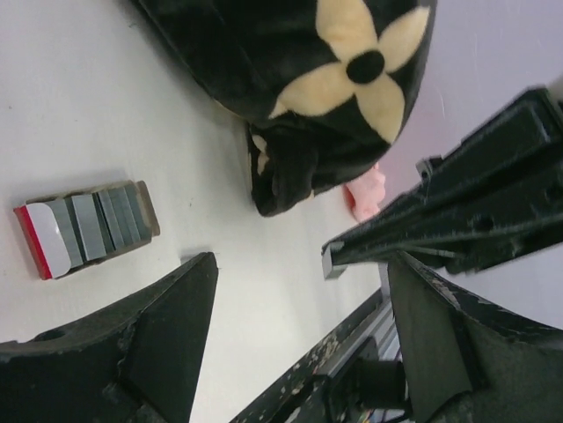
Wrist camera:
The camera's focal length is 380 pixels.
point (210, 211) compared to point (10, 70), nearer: point (10, 70)
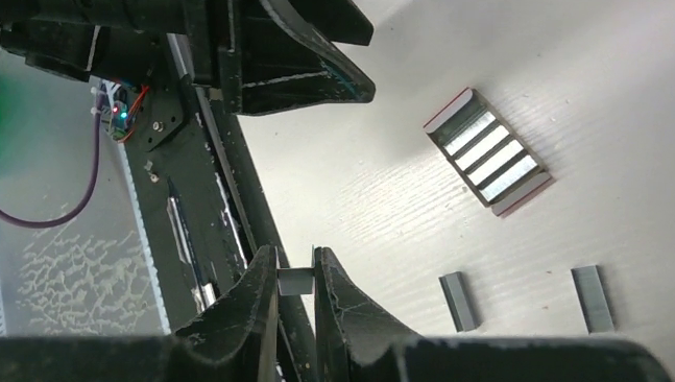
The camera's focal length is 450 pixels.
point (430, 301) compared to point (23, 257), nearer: point (430, 301)
